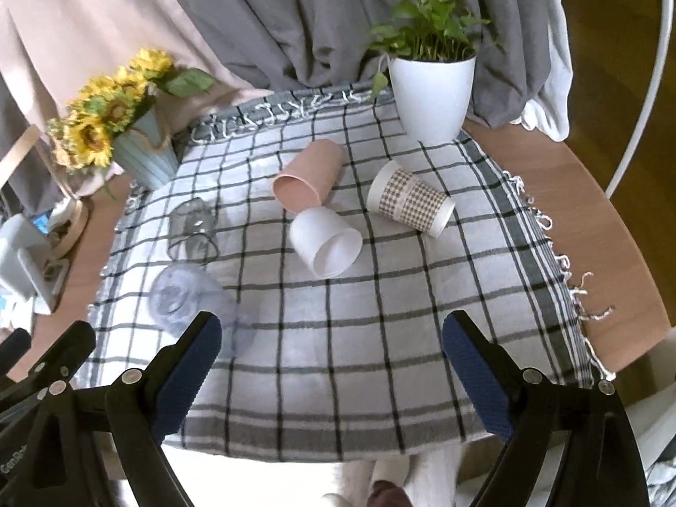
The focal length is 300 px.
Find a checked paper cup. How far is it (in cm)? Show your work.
Pixel: (398, 195)
Edge pixels: (374, 180), (444, 226)
Size in the image = sqrt((444 - 374)^2 + (226 - 180)^2) = 84 px
Actual size ≈ 9.8 cm
Distance = focal length * actual size / size in the image = 300 * 9.8 / 84 = 35.0 cm
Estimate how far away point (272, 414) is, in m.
0.261
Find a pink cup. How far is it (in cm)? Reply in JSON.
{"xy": [303, 175], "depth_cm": 37.1}
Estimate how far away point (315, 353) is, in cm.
29.8
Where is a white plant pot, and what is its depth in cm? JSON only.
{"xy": [433, 94], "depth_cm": 38.4}
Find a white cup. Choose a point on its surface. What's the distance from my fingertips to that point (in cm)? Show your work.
Where the fingertips would meet: pixel (333, 313), depth ≈ 12.9 cm
White cup: pixel (322, 238), depth ≈ 30.8 cm
Forward = object depth - fingertip depth = 30.8 - 12.9 = 17.9 cm
Right of the fingertips ≈ -1.0 cm
Down from the fingertips ≈ -3.0 cm
Straight-line distance = sqrt(forward^2 + right^2 + down^2) = sqrt(17.9^2 + (-1.0)^2 + (-3.0)^2) = 18.2 cm
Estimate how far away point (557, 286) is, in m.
0.276
